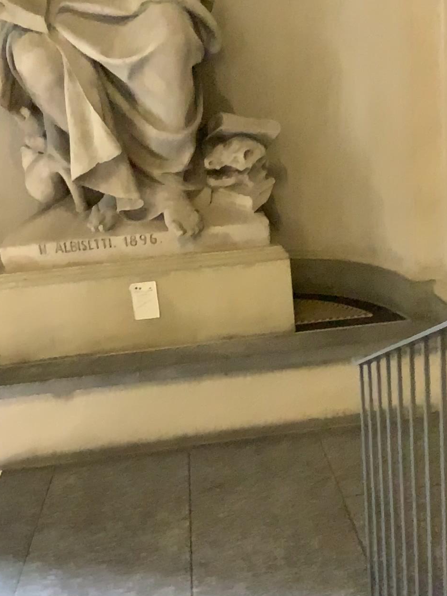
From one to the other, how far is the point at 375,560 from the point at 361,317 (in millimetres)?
2295

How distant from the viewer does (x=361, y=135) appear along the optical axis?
4.39 meters

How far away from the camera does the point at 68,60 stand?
3.72 m

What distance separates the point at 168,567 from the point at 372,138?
2565mm

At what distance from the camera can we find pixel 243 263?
163 inches

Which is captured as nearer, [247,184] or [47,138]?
[47,138]

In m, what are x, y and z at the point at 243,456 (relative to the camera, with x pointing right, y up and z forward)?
(0.11, -0.82, 3.97)

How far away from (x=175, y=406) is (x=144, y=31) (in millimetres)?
1912

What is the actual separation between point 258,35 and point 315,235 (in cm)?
134

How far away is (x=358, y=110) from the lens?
4.37m

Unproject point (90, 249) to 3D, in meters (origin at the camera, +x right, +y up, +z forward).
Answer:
(-0.71, 0.26, 4.14)

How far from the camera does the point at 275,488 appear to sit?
3.63m

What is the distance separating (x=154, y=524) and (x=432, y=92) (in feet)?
8.37

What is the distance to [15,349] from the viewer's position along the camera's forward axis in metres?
4.19

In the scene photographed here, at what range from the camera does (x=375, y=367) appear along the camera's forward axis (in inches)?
81.0

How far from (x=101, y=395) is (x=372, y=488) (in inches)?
80.7

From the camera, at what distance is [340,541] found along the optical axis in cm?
317

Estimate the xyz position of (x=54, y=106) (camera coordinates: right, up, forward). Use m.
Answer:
(-0.83, 0.94, 3.77)

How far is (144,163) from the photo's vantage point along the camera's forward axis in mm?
4066
